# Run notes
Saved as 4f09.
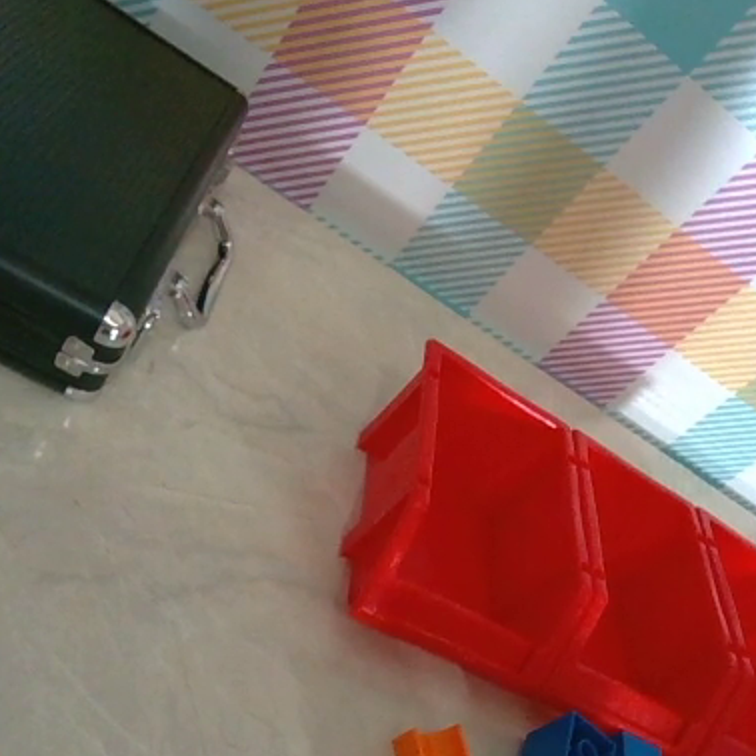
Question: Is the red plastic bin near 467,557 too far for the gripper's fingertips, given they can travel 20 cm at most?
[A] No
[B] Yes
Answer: B

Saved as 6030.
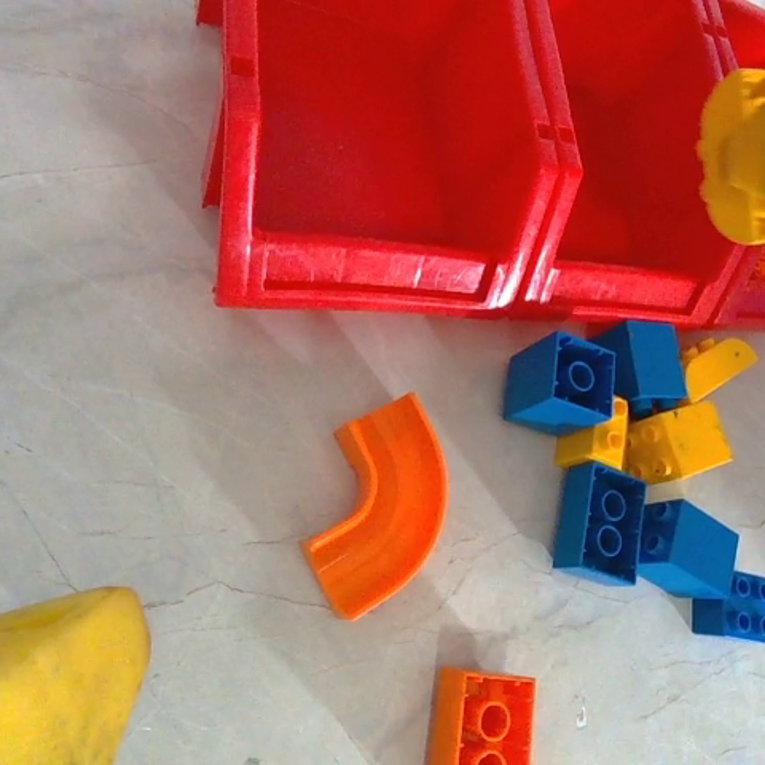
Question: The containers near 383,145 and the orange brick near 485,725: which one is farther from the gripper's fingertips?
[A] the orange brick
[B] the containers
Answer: B

